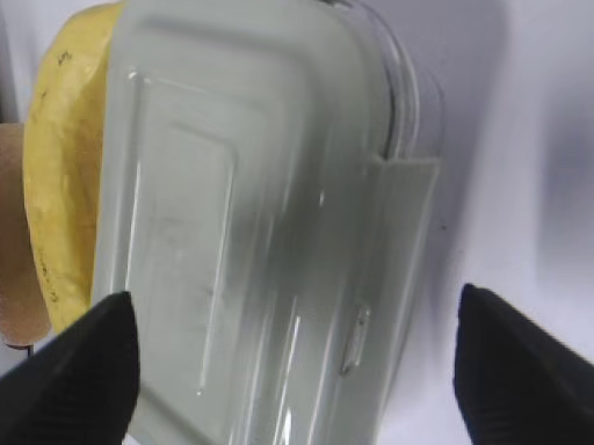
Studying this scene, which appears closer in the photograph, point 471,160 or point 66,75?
point 471,160

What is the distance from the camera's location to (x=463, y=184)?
0.165 metres

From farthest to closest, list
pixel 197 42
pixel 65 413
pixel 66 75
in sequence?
pixel 66 75
pixel 197 42
pixel 65 413

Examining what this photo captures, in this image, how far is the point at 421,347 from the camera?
182 millimetres

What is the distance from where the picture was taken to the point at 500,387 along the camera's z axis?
0.324 feet

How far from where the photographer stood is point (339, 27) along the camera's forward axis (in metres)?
0.119

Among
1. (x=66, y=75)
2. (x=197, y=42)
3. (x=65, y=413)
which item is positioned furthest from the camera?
(x=66, y=75)

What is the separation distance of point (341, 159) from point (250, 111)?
0.089 feet

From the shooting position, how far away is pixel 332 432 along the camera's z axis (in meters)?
0.143

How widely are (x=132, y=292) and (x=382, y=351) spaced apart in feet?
0.261

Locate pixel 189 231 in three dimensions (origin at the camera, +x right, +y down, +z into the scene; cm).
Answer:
(-2.9, 0.2, 15.5)

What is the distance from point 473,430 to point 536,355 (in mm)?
30

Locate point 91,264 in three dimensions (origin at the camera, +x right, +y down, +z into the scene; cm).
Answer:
(-9.4, 1.9, 26.1)

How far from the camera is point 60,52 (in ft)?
0.779

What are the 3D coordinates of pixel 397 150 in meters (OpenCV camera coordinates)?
(0.022, -0.016, 0.122)

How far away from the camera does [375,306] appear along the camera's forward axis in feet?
0.441

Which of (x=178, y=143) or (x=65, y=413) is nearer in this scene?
(x=65, y=413)

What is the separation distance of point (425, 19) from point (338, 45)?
60 millimetres

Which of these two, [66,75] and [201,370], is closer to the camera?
[201,370]

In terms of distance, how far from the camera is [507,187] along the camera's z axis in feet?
0.515

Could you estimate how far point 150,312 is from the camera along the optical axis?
17.2 cm

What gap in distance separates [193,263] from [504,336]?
0.285 ft

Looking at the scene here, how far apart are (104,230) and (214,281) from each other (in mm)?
51
